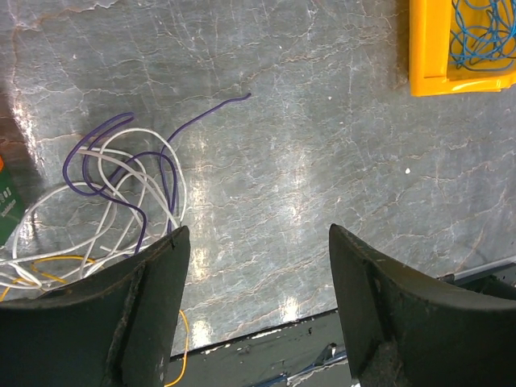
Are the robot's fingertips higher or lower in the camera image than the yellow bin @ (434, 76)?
lower

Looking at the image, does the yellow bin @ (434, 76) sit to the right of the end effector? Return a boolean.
true

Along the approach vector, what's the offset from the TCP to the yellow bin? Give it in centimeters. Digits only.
17.3

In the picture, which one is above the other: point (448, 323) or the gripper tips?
the gripper tips

